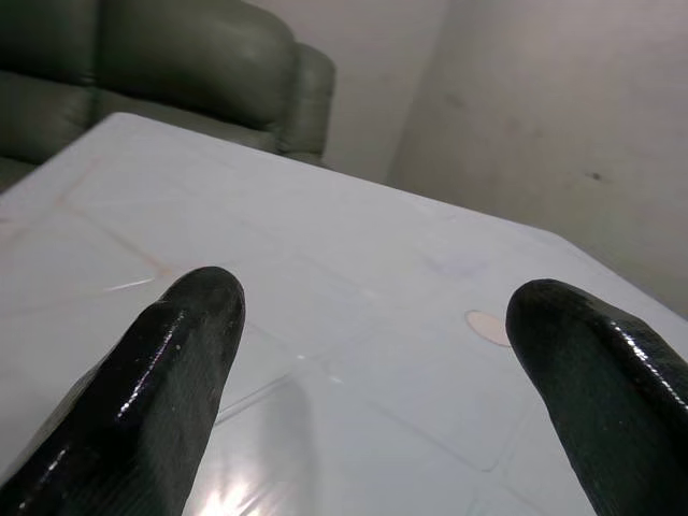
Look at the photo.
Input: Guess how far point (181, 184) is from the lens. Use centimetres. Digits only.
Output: 43.4
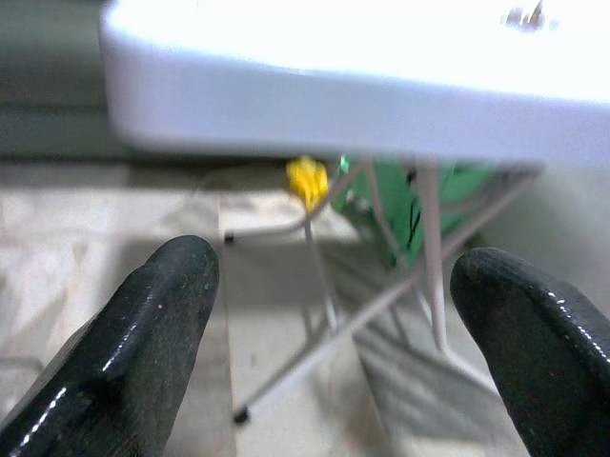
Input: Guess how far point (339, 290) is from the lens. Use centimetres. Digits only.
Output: 101.6
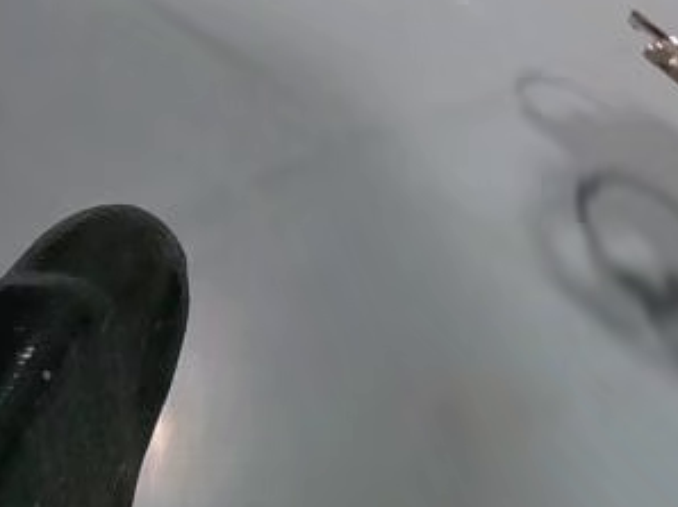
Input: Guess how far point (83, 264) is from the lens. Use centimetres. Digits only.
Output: 8.5
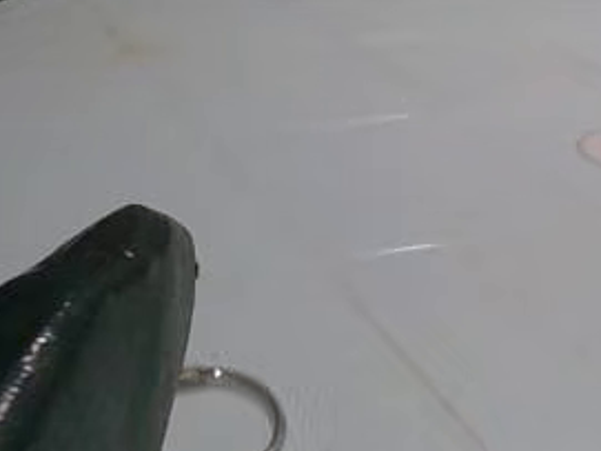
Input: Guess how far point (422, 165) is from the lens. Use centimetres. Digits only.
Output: 37.3
